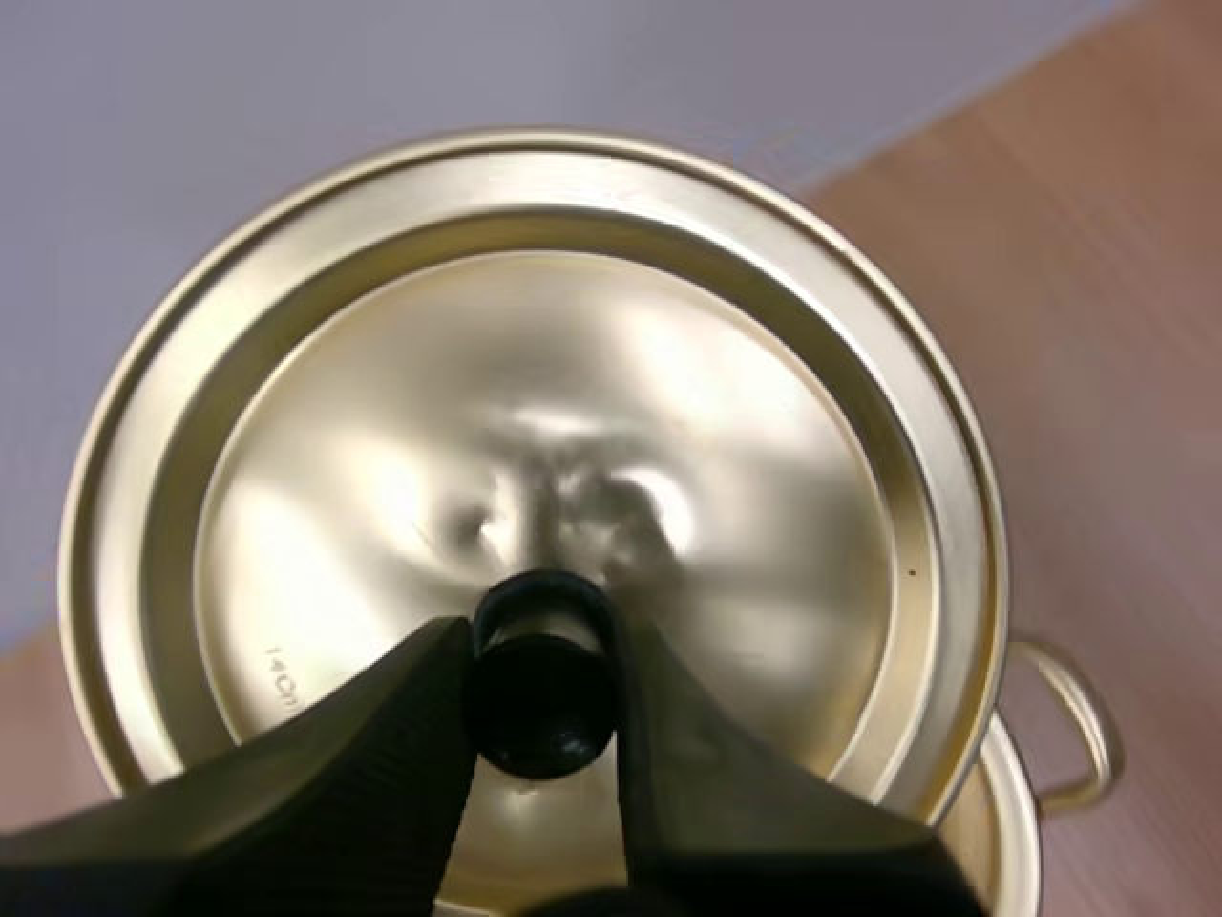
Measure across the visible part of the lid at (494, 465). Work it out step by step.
Physical size ≈ 16.7 cm
Opposite edges: (83, 450), (993, 485)
Size in the image = √((993 − 83)² + (485 − 450)²) = 911 px
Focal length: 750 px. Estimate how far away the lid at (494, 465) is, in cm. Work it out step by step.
Distance = focal length × physical size / size in the image = 750 × 16.7 / 911 = 13.7 cm
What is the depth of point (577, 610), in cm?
12.5
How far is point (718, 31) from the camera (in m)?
0.39
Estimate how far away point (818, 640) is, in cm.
15.0
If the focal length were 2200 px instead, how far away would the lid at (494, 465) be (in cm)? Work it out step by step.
Distance = focal length × physical size / size in the image = 2200 × 16.7 / 911 = 40.3 cm
